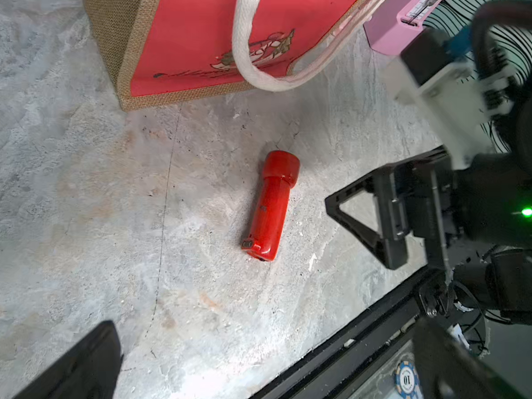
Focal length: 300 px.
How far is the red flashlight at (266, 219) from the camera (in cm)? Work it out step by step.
Actual span: about 12.0 cm
Edge pixels: (256, 258), (286, 152)
Span in the image = sqrt((286 - 256)^2 + (258 - 152)^2) = 110 px
Distance from the camera = focal length * actual span / span in the image = 300 * 12.0 / 110 = 32.7 cm
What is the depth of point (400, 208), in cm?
20.2
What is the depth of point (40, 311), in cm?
25.1
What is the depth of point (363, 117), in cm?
52.9
